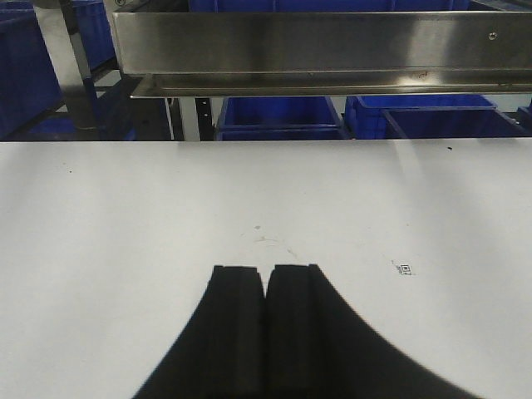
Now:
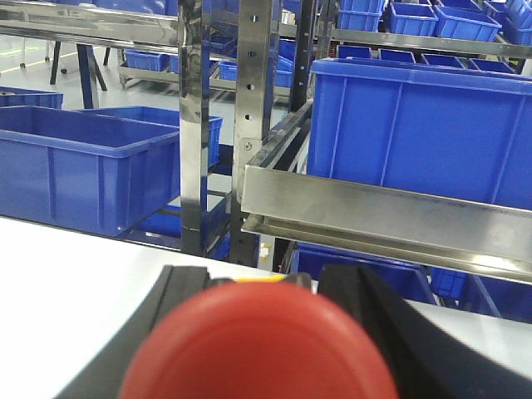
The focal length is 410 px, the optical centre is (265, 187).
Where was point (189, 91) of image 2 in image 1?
out of view
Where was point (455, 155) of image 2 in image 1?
out of view
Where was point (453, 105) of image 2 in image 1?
out of view
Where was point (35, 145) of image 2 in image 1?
out of view
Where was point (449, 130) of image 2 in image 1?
out of view
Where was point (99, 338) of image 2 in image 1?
out of view
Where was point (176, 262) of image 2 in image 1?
[68, 150]
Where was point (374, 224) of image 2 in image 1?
[275, 60]
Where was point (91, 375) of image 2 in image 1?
on the gripper
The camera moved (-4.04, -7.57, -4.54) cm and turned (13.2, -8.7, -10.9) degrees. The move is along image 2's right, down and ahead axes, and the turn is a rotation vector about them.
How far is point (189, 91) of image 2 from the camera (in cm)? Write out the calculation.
Same point in image 1: out of view, so can't triangulate
Depth ≈ 64.1 cm
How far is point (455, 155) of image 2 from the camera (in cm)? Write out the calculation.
Same point in image 1: out of view, so can't triangulate
Depth ≈ 52.0 cm
